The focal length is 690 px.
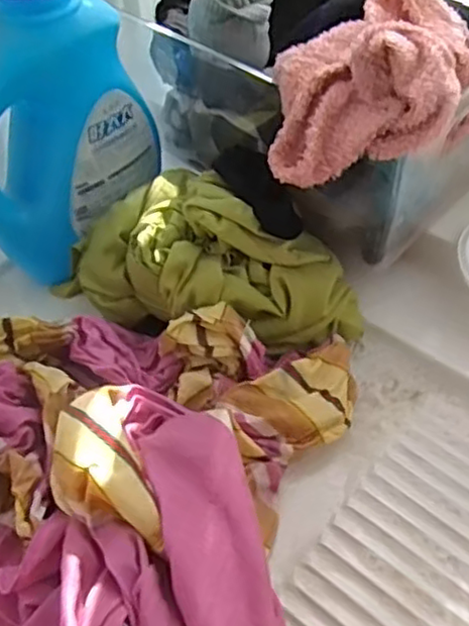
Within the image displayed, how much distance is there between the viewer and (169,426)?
495mm

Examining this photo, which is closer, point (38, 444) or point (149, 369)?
point (38, 444)

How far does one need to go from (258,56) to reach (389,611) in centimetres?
45.0

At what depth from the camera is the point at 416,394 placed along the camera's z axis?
574 mm

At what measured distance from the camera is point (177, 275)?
1.830 ft

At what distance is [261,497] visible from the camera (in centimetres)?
51.0

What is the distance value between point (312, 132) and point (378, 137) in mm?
44

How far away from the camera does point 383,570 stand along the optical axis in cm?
47.6

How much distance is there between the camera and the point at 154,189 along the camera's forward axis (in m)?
0.610

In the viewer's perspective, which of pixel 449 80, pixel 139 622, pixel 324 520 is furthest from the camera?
pixel 324 520

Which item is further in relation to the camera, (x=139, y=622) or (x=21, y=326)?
(x=21, y=326)

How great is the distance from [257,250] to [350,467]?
182 millimetres

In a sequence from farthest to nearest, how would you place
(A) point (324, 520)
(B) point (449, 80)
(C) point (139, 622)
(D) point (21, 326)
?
1. (D) point (21, 326)
2. (A) point (324, 520)
3. (B) point (449, 80)
4. (C) point (139, 622)

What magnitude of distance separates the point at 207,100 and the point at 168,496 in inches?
14.07

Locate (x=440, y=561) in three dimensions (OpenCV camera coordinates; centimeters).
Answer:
(14.3, 17.2, 48.1)

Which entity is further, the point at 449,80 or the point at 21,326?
the point at 21,326

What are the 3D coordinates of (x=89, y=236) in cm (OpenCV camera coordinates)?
(-12.9, -6.8, 60.9)

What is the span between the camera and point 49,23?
50.6 centimetres

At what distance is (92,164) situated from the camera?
1.930 ft

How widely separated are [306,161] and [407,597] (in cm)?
30.0

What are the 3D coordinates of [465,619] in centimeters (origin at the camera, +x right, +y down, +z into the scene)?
(15.2, 20.1, 45.8)

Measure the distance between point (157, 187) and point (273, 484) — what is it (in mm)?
276

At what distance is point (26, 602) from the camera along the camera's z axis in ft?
1.456
